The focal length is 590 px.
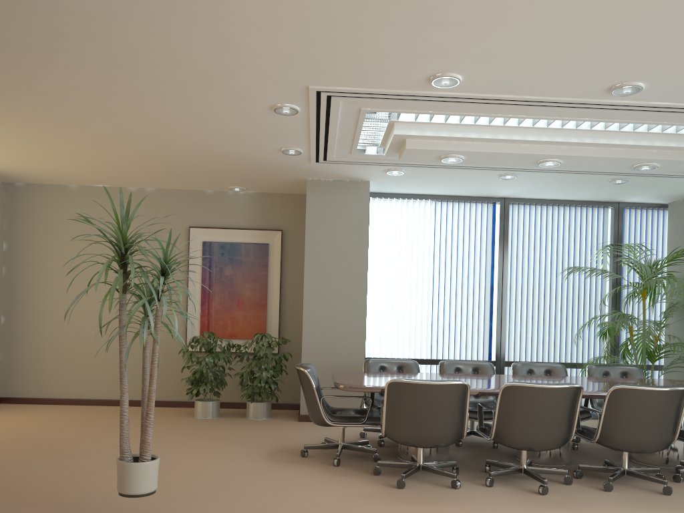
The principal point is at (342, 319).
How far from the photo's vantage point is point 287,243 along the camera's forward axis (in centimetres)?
829

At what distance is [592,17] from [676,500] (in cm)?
345

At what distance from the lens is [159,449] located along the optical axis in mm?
5640

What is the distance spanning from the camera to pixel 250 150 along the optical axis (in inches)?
244

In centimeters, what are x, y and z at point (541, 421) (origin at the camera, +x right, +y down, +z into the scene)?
(152, 78, 449)

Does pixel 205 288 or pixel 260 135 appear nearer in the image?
pixel 260 135

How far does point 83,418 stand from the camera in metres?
7.15

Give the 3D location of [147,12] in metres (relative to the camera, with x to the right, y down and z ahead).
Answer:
(-1.13, -1.78, 3.42)

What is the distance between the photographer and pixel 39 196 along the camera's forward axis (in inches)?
320

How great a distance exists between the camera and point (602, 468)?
4.94 m

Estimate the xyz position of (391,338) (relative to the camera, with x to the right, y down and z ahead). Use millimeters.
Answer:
(690, 275, 8169)

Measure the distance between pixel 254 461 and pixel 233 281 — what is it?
3.52 m

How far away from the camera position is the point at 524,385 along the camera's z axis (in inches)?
174

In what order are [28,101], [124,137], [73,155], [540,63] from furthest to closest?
1. [73,155]
2. [124,137]
3. [28,101]
4. [540,63]

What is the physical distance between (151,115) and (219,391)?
13.6 ft

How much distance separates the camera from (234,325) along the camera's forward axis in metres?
8.21

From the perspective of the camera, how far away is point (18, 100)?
4916mm

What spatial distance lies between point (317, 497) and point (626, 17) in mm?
3607

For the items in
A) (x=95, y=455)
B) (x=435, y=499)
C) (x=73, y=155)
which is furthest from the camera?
(x=73, y=155)

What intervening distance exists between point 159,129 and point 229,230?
267 centimetres

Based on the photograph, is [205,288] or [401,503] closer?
[401,503]

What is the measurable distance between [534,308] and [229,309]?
4264mm

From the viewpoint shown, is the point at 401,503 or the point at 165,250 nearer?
the point at 165,250
